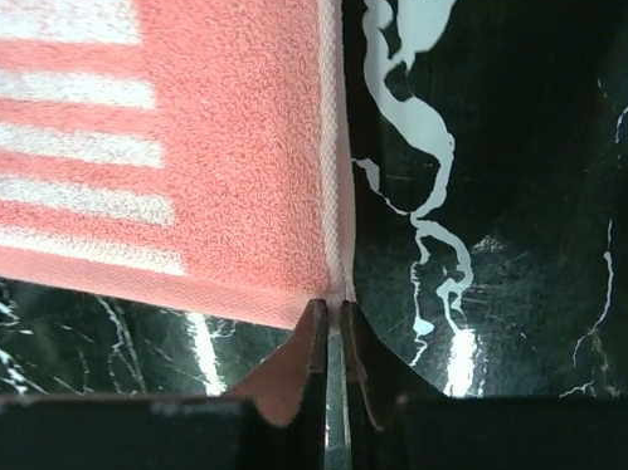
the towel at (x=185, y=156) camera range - 15.4 centimetres.
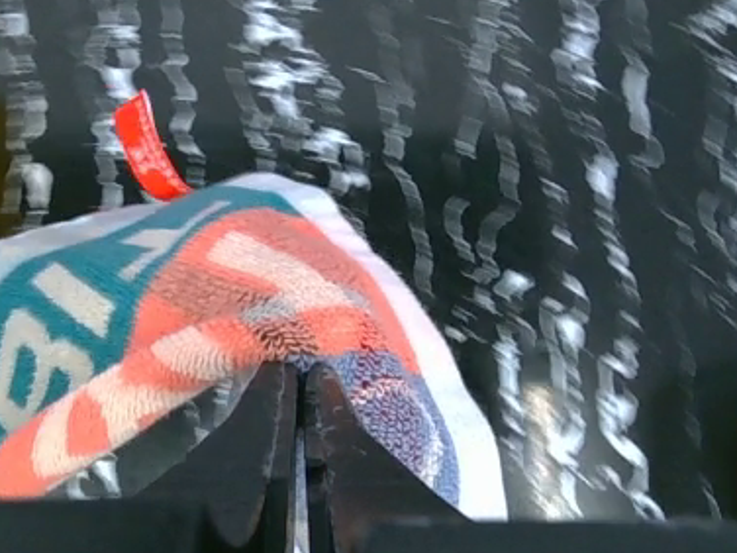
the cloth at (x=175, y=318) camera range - 15.5 centimetres.
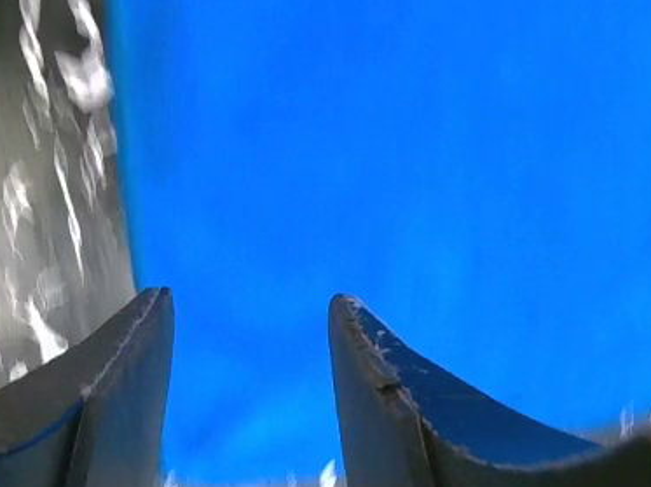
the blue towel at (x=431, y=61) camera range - 26.4 centimetres.
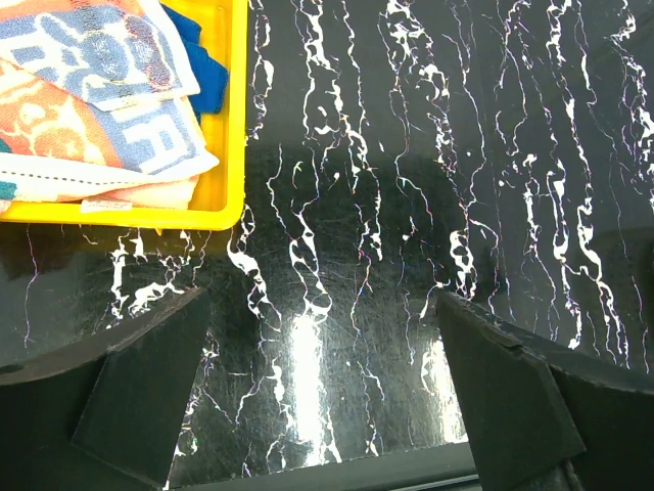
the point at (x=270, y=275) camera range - 35.2 centimetres.
